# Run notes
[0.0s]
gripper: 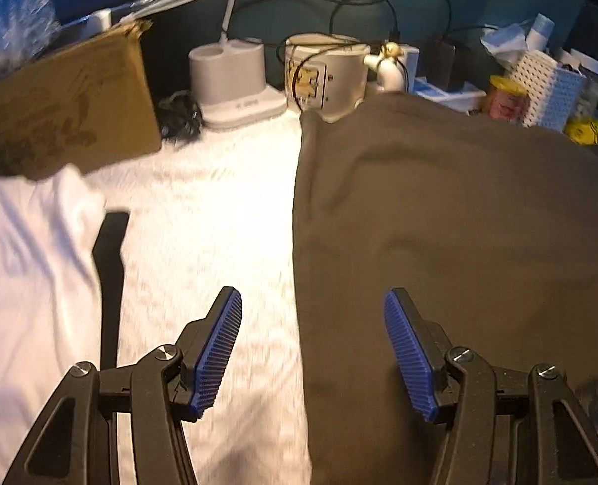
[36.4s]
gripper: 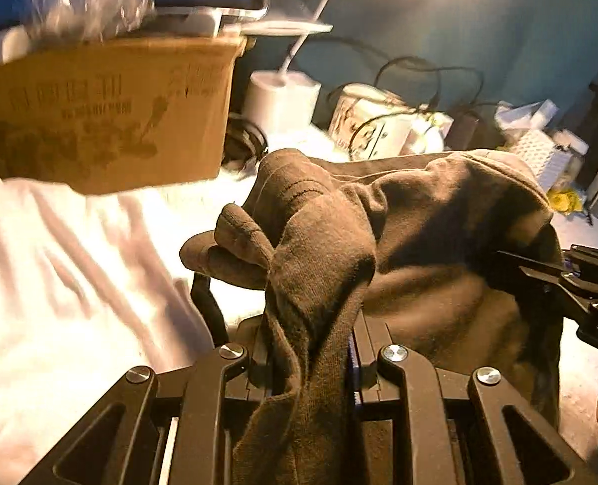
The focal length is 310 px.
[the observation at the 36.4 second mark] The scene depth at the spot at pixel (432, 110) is 35 centimetres.
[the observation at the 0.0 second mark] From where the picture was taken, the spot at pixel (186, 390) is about 7 centimetres away.
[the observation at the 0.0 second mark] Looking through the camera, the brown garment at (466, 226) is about 21 centimetres away.
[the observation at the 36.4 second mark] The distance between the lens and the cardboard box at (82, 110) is 15 centimetres.
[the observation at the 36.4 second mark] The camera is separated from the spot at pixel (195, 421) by 6 centimetres.
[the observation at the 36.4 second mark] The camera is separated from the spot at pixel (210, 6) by 16 centimetres.
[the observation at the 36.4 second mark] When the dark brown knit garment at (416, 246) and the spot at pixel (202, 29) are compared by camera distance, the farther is the spot at pixel (202, 29).
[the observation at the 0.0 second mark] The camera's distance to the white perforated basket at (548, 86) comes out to 26 centimetres.
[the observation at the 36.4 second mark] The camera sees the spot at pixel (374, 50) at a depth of 32 centimetres.
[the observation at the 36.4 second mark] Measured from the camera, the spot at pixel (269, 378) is 8 centimetres away.
